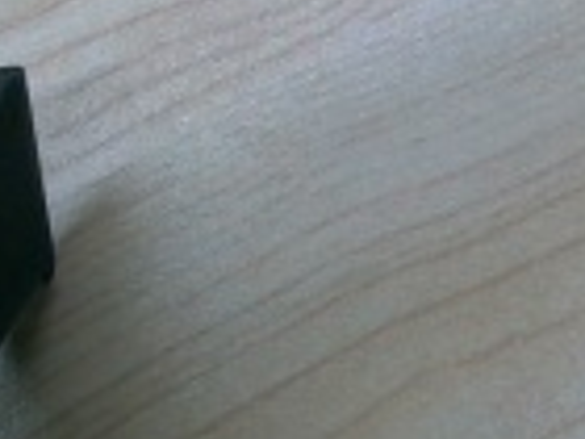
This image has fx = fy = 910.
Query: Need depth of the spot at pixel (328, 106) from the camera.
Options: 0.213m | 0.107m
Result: 0.107m
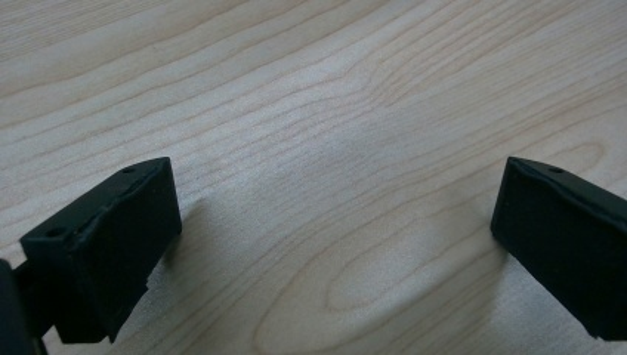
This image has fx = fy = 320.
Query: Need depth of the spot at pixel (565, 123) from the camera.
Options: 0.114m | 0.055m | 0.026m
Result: 0.114m
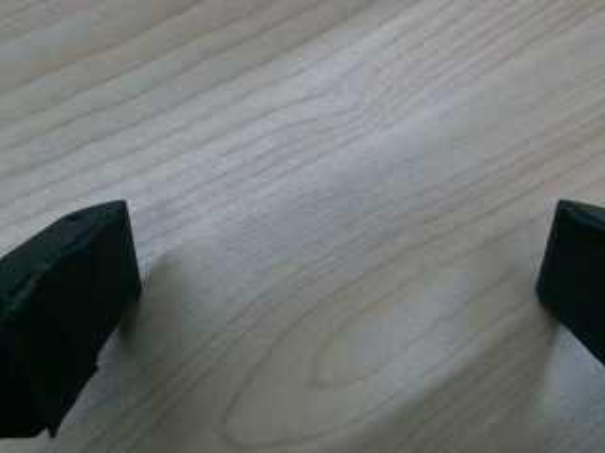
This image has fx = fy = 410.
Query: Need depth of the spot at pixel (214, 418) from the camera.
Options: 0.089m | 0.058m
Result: 0.089m
